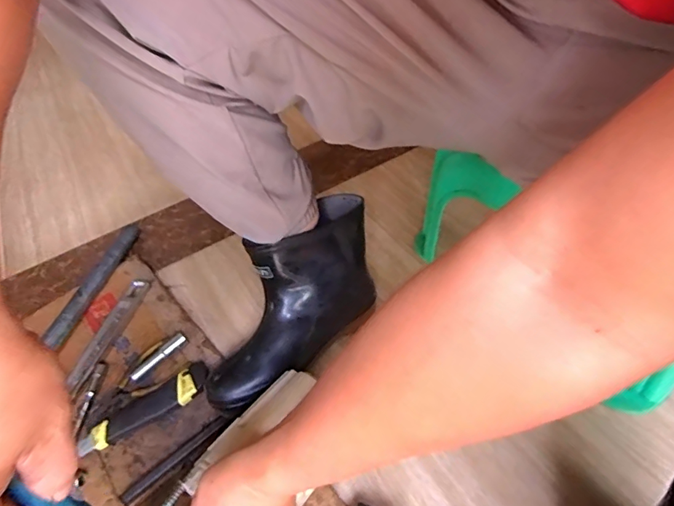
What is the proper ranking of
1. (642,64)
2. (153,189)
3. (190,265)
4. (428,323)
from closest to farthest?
(428,323) → (642,64) → (190,265) → (153,189)

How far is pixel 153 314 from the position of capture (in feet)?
2.140

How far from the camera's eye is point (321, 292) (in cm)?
52.5

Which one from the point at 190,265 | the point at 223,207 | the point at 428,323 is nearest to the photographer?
the point at 428,323

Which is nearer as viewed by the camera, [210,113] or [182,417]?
[210,113]

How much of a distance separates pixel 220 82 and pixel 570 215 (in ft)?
0.885

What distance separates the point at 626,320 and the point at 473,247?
70mm

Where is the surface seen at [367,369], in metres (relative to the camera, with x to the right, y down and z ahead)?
(0.016, 0.063, 0.240)

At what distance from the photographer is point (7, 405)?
19.5 cm

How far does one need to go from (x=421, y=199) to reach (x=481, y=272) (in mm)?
573

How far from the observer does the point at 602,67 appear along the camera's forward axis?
25.1 cm

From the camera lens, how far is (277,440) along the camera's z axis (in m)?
0.295

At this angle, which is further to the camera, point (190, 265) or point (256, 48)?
point (190, 265)

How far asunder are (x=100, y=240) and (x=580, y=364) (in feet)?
2.633

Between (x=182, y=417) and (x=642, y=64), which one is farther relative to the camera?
(x=182, y=417)

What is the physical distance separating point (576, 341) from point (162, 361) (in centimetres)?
53.4

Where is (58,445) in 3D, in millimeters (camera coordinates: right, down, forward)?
(-136, 94, 219)

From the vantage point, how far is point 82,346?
24.89 inches

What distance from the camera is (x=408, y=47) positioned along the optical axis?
1.007ft

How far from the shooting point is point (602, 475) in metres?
0.485

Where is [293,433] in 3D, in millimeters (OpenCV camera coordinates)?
(-27, 113, 281)

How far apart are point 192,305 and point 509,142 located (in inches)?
19.90

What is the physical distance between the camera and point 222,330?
24.80 inches
